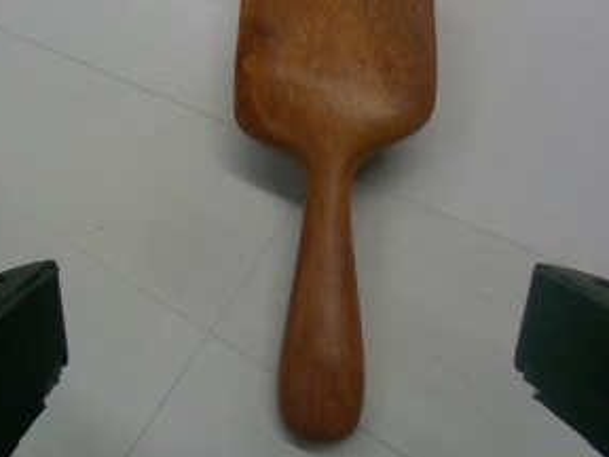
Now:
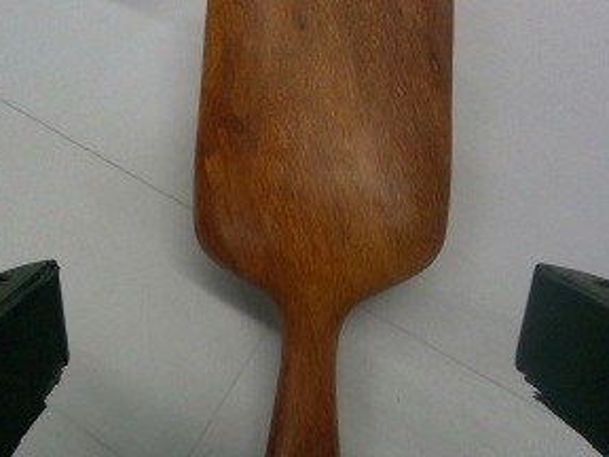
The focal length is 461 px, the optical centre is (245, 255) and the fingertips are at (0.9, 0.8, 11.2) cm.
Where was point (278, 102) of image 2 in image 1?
[297, 11]
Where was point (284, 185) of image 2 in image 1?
[303, 66]
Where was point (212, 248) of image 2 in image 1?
[248, 123]
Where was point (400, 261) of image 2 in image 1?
[398, 115]
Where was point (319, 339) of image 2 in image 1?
[335, 180]
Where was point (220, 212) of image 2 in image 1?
[255, 94]
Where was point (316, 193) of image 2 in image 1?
[328, 69]
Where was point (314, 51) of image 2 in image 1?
out of view
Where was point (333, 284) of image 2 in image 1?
[344, 135]
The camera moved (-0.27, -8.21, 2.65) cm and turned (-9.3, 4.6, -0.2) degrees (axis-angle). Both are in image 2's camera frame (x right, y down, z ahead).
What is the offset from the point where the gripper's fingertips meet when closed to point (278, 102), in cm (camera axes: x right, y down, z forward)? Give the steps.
Match in image 1: (297, 11)
Lens distortion: small
Corrected for the turn = (297, 11) rotated by (9.3, -4.6, 0.2) degrees = (264, -93)
Parallax in y = -93 - 102 = -195 px
Pixels from centre = -93 - 255 = -348 px
Depth = (focal length * move down - pixels from centre * move ahead) / parallax = (461 * (-8.21) - (-348) * 2.65) / (-195) = (-3784.81 - (-922.2)) / (-195) = -2862.61 / (-195) = 14.7 cm
Right of the camera = (x - centre x) * depth / focal length = (278 - 245) * 14.7 / 461 = 1.1 cm
Down from the camera = (y - centre y) * depth / focal length = (102 - 255) * 14.7 / 461 = -4.9 cm
Offset = (right, down, depth) - fingertips = (1.1, -4.9, 14.7) - (0.9, 0.8, 11.2) = (0.2, -5.7, 3.5) cm
Between the fingers? no
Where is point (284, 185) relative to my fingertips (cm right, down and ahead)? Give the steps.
Match in image 1: (303, 66)
Lens distortion: small
Corrected for the turn = (303, 66) rotated by (9.3, -4.6, 0.2) degrees = (270, -27)
Parallax in y = -27 - 185 = -212 px
Pixels from centre = -27 - 255 = -282 px
Depth = (focal length * move down - pixels from centre * move ahead) / parallax = (461 * (-8.21) - (-282) * 2.65) / (-212) = (-3784.81 - (-747.3)) / (-212) = -3037.51 / (-212) = 14.3 cm
Right of the camera = (x - centre x) * depth / focal length = (284 - 245) * 14.3 / 461 = 1.2 cm
Down from the camera = (y - centre y) * depth / focal length = (185 - 255) * 14.3 / 461 = -2.2 cm
Offset = (right, down, depth) - fingertips = (1.2, -2.2, 14.3) - (0.9, 0.8, 11.2) = (0.3, -3.0, 3.1) cm
Between the fingers? no
